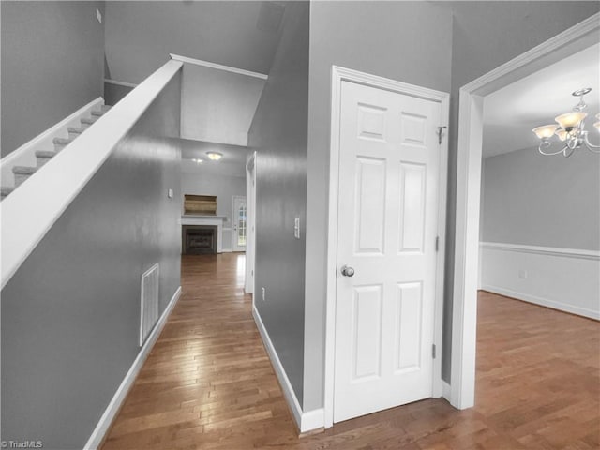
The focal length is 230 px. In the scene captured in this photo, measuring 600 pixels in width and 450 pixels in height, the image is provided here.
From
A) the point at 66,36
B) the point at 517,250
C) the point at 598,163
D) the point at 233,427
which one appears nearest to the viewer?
the point at 233,427

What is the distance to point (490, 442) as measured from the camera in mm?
1309

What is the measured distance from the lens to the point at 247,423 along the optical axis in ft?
4.64

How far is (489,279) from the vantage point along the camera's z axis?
173 inches

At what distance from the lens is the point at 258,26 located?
7.86ft

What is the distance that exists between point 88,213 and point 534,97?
4.02m

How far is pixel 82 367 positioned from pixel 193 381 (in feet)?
2.86

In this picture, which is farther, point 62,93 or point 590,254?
point 590,254

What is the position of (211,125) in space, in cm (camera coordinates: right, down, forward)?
(-156, -176, 406)

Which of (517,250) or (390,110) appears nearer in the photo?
(390,110)

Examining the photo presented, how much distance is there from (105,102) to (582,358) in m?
6.92

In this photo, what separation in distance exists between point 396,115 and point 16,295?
6.42ft

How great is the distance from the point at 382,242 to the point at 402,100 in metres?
0.93

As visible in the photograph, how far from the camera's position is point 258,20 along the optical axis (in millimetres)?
2324

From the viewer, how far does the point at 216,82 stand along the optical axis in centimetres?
331

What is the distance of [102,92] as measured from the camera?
3.30m

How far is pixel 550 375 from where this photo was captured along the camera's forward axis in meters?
1.93

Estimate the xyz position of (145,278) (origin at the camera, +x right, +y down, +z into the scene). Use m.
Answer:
(-1.34, 0.47, 2.01)

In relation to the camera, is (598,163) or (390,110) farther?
(598,163)

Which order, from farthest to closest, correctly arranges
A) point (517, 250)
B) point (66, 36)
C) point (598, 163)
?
point (517, 250) → point (598, 163) → point (66, 36)

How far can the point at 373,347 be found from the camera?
1483mm

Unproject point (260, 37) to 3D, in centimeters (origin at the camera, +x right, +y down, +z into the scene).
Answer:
(-44, -205, 252)

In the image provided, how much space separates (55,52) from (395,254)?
12.8 feet
